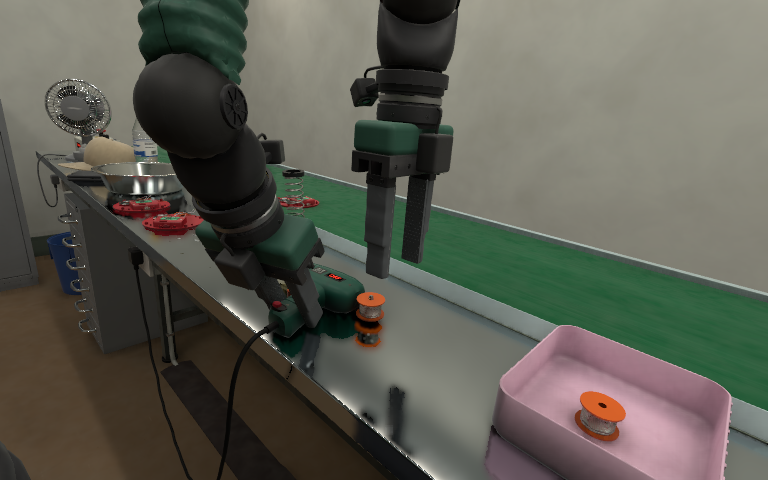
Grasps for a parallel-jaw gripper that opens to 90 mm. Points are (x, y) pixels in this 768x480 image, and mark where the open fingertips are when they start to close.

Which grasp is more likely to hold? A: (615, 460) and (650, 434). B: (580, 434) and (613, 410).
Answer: B

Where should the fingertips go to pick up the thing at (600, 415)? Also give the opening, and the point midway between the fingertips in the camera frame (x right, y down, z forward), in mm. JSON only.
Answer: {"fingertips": [[563, 406], [634, 439]], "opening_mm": 58, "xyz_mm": [191, 163, 345]}

